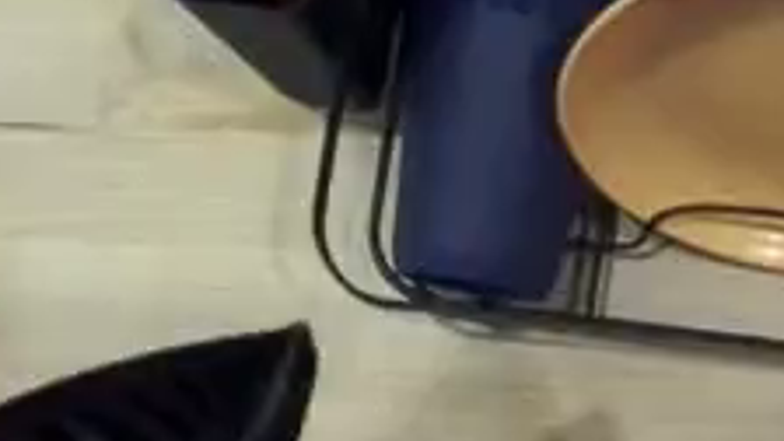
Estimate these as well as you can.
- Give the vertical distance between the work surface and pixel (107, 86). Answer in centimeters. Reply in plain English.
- Pixel (107, 86) is 0.0 centimeters above the work surface.
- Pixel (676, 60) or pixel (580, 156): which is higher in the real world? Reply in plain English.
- The one that's higher is pixel (676, 60).
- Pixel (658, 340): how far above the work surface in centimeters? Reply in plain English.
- Relative to the work surface, the height of pixel (658, 340) is 0.0 centimeters.
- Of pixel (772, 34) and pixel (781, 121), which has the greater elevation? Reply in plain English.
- Of pixel (772, 34) and pixel (781, 121), pixel (772, 34) is higher.
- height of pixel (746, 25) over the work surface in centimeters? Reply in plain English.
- Relative to the work surface, the height of pixel (746, 25) is 11.6 centimeters.
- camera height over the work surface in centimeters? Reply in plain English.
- The camera is 46.3 centimeters above the work surface.
